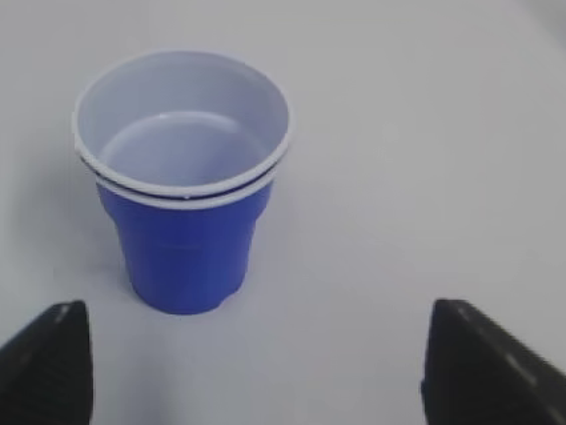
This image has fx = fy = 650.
Prompt: Give the pixel coordinates of a blue paper cup.
Response: <183, 197>

Prompt: Could you estimate how far pixel <85, 63> is from the camera?
Response: 36.2 cm

Prompt: Tell me which of pixel <129, 381> and pixel <163, 193> sits nearer to the lens.
Response: pixel <163, 193>

